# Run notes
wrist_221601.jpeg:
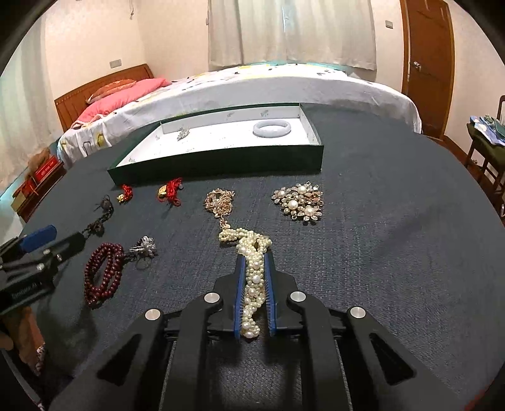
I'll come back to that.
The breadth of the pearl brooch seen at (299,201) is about 0.04m.
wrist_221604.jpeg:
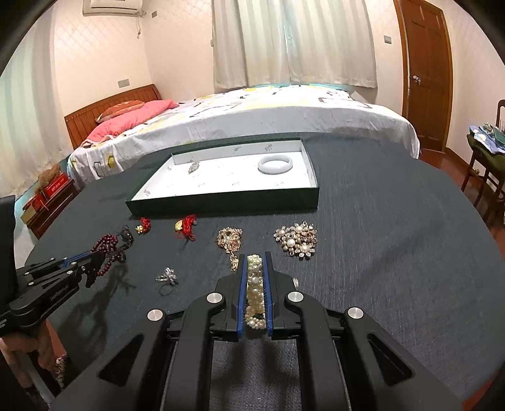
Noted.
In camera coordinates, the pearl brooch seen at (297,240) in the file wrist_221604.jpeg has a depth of 0.21m.
